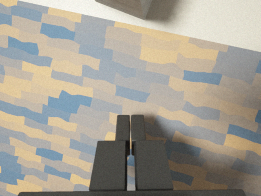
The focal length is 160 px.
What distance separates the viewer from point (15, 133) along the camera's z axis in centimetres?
15.1

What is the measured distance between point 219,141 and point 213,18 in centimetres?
9.0

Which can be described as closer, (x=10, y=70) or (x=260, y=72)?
(x=260, y=72)

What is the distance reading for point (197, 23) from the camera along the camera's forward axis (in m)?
0.115

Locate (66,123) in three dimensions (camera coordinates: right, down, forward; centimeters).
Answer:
(-5.5, 2.2, 14.1)

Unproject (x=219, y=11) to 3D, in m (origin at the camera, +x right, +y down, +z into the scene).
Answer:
(0.061, -0.059, 0.112)

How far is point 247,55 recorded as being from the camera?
11.2 cm

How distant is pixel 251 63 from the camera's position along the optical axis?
11.3cm

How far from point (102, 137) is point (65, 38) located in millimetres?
85

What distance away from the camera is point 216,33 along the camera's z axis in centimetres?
11.5

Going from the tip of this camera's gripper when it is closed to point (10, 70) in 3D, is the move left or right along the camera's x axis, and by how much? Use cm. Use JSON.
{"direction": "left", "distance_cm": 10.3}

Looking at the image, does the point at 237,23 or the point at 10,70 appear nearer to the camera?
the point at 237,23

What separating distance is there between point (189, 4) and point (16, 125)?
0.173 meters

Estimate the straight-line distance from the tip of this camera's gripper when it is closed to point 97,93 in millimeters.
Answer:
37

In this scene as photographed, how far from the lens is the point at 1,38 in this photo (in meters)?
0.137

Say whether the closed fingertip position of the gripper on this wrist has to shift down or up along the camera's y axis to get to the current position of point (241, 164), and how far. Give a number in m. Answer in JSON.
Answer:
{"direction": "down", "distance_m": 0.034}

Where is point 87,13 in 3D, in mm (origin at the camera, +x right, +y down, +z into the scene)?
(-33, -65, 125)

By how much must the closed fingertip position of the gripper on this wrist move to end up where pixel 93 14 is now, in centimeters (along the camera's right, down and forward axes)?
(-2.8, -8.1, 0.5)

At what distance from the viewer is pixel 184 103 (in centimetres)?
12.4

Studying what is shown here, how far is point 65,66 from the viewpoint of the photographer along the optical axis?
133mm

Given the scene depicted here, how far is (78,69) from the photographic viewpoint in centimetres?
13.1

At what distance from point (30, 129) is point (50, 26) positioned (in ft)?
0.298

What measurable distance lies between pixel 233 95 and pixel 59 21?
14.1 centimetres

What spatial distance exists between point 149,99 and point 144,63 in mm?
28
